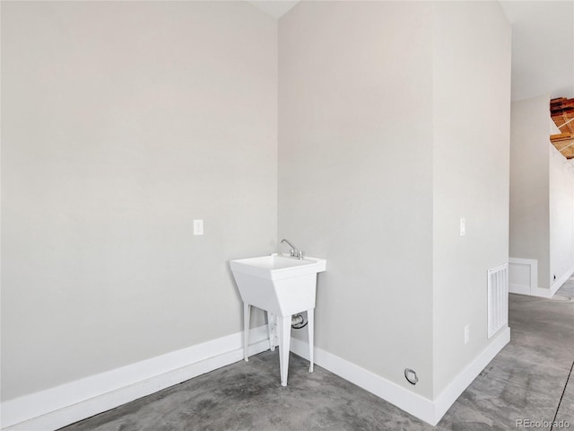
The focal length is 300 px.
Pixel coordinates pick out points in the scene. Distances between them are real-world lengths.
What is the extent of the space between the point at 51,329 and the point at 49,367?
214 mm

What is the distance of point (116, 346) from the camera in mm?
1938

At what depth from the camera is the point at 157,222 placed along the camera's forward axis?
2.11 meters

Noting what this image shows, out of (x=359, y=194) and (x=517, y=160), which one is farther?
(x=517, y=160)

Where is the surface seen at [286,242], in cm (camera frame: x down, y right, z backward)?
(25, 0, -275)

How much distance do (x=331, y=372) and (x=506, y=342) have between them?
1732 mm

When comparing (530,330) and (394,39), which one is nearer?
(394,39)

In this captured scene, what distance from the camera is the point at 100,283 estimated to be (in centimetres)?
188

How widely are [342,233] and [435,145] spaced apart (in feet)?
2.80

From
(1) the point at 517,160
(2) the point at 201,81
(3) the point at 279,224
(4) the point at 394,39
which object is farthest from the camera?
(1) the point at 517,160

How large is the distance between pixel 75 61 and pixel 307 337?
8.14 ft

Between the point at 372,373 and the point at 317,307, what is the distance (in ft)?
2.00

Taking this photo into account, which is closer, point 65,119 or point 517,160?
point 65,119

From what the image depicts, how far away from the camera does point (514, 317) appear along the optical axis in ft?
11.5

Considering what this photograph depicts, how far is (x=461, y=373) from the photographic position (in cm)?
203

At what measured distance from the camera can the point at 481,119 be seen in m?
2.27

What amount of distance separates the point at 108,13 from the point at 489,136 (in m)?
2.83

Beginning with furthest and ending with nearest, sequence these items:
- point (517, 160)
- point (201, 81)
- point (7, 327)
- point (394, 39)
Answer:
point (517, 160)
point (201, 81)
point (394, 39)
point (7, 327)

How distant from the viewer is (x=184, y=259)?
2.24 metres

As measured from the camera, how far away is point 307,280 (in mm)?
2244

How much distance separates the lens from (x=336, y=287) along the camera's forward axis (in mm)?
2289

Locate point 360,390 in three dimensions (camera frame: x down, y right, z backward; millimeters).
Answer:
(1180, 495, -2057)

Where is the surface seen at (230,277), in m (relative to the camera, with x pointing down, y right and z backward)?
(0.51, -0.46, -2.50)
